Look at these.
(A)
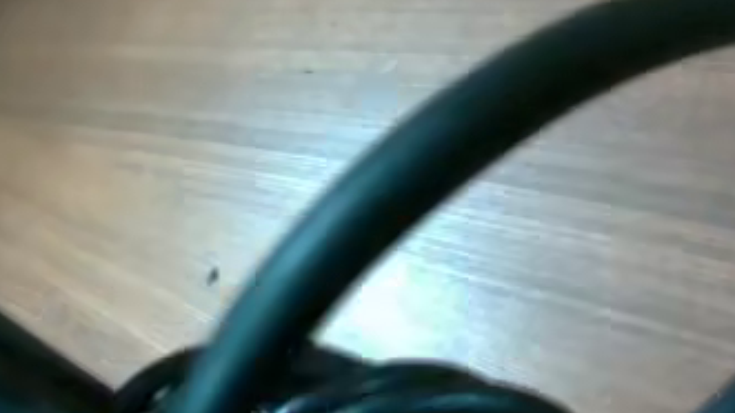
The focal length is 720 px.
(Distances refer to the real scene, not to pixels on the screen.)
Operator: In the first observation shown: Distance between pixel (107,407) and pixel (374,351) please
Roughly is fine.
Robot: Around 222 mm
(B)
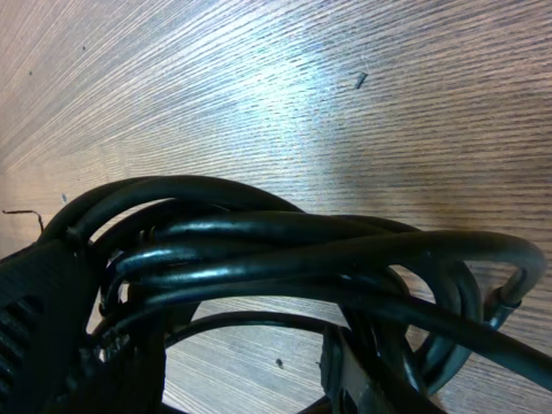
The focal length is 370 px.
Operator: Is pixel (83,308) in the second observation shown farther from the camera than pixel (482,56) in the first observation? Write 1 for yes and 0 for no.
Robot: 0
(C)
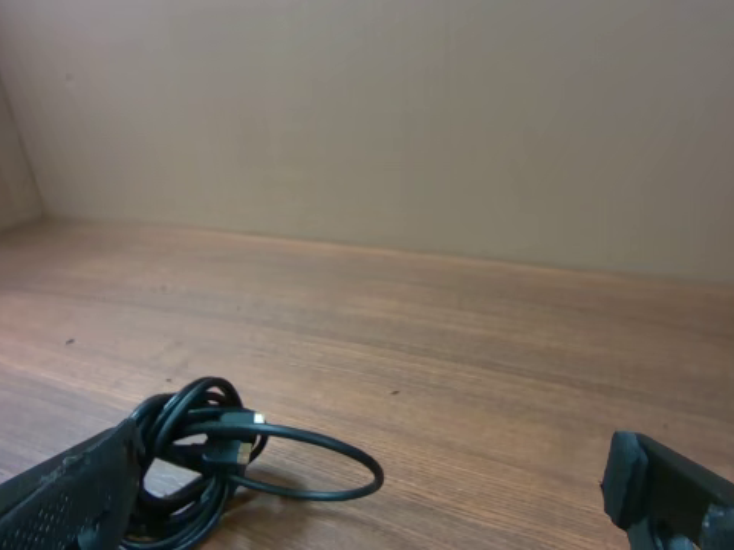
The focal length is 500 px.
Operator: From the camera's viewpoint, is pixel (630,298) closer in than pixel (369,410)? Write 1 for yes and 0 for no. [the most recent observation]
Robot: 0
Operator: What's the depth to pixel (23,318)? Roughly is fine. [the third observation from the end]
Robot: Around 472 mm
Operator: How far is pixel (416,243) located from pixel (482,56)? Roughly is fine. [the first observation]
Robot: Around 102 mm
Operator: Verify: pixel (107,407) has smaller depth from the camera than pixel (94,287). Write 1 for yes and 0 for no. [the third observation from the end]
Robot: 1
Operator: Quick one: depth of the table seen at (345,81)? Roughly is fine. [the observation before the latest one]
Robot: Around 156 mm
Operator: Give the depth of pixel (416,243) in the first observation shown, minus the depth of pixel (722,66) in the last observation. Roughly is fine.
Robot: -106 mm
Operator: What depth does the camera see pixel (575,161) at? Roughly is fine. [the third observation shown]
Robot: Around 549 mm
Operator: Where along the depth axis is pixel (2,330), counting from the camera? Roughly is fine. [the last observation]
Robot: Around 556 mm
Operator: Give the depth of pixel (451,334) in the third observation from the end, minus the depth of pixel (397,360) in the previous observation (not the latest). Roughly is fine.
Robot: 232 mm
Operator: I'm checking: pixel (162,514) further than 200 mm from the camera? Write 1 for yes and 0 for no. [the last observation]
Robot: 1
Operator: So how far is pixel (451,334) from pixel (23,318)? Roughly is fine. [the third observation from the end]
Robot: Around 310 mm
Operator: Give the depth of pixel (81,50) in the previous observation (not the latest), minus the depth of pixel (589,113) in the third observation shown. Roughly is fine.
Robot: -239 mm
